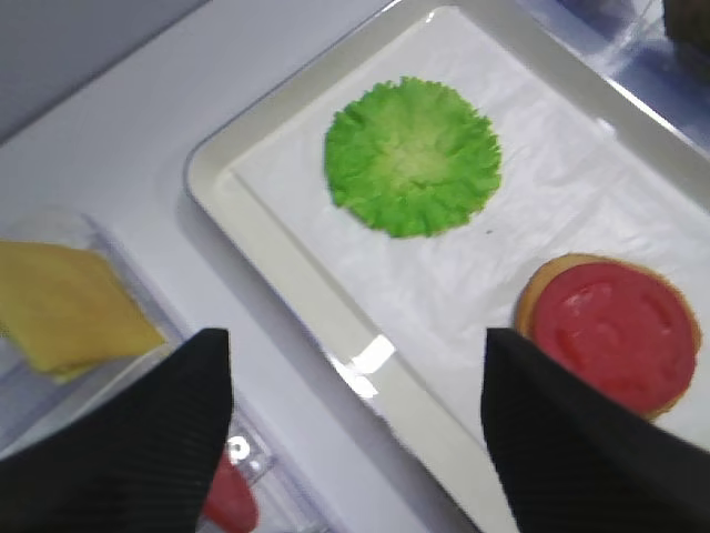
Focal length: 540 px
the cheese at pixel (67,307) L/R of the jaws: left
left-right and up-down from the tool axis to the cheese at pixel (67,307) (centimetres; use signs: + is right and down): -14.6, 6.2
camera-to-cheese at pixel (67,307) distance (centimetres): 27.7
